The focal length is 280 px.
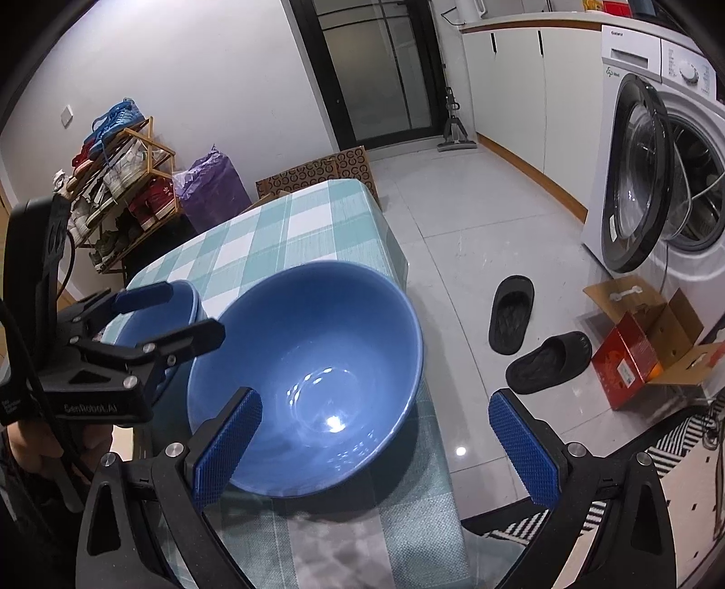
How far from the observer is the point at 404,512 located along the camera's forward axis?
16.2 centimetres

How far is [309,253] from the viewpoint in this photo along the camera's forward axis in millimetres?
374

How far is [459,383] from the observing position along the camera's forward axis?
0.67m

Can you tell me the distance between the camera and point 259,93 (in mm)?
759

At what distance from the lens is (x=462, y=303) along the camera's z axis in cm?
81.1

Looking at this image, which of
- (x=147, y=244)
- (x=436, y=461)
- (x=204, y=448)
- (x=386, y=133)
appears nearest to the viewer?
(x=204, y=448)

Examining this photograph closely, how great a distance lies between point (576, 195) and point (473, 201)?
0.48 meters

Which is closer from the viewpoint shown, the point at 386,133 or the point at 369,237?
the point at 369,237

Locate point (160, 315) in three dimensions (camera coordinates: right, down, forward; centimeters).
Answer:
(-26.0, 0.3, 26.3)

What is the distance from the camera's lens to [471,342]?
0.73 metres

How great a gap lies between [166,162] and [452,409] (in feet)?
4.56

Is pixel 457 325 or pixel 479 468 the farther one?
pixel 457 325

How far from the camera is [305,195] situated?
501 millimetres

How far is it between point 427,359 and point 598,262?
2.453 feet

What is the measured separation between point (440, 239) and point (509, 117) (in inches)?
35.15

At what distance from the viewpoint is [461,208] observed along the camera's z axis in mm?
1121

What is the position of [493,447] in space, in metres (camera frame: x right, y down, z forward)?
(0.271, 0.309, 0.545)
